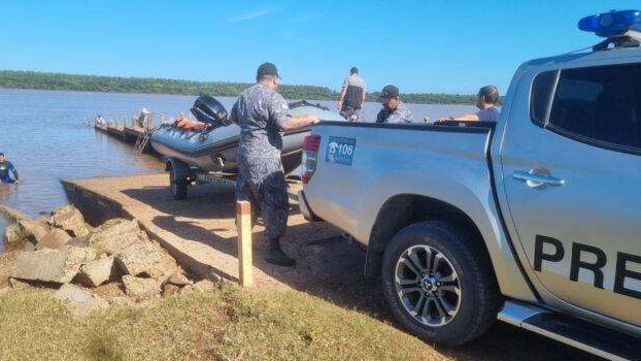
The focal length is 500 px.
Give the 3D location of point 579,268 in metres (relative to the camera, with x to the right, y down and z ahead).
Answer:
(1.34, 0.46, 2.64)

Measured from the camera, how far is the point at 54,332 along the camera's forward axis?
12.0ft

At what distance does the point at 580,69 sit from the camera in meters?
2.82

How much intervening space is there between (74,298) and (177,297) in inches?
42.6

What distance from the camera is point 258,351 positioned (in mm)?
3222

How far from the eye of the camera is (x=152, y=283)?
5379mm

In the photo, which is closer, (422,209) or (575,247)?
(575,247)

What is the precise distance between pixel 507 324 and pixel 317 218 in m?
1.78

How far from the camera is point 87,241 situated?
6750mm

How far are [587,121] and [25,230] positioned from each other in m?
9.91

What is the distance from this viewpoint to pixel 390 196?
357 centimetres

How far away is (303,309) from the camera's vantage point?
373 cm

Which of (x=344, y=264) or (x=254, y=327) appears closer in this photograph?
(x=254, y=327)

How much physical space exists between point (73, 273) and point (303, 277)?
257 cm

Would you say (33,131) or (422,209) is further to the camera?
(33,131)

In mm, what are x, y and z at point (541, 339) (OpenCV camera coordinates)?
(1596, 1150, 3676)

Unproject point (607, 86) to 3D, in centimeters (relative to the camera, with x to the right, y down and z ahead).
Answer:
(154, -51, 272)

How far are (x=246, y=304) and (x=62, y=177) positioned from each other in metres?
15.8

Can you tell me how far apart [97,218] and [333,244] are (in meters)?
5.99

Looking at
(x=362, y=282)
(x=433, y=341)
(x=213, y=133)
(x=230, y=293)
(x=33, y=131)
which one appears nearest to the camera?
(x=433, y=341)

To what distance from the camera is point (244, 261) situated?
4.23 meters

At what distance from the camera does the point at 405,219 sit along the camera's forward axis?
3809 mm

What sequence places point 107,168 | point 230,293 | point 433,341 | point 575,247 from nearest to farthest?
point 575,247 < point 433,341 < point 230,293 < point 107,168
